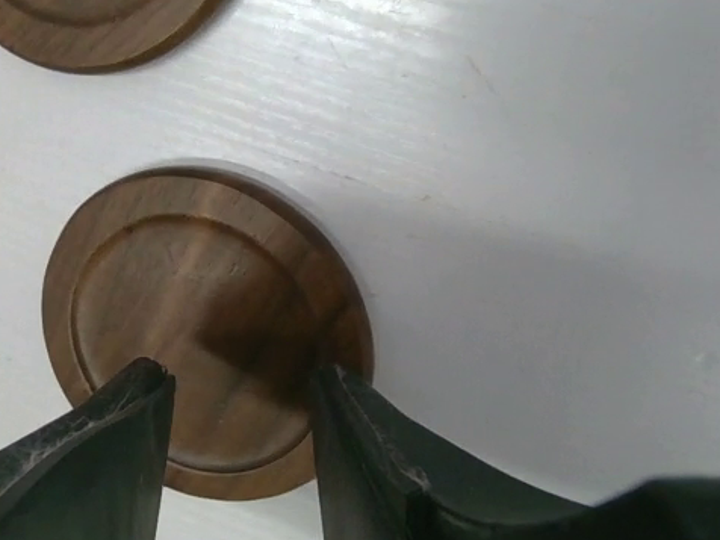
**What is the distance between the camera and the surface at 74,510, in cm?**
7.0 centimetres.

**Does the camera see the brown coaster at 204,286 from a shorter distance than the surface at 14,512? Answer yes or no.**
No.

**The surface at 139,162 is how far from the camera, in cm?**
15.2 centimetres.

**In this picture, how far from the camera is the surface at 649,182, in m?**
0.135 metres.

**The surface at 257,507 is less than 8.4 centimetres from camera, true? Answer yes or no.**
No.

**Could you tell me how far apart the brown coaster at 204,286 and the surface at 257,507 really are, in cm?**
6.8 centimetres.

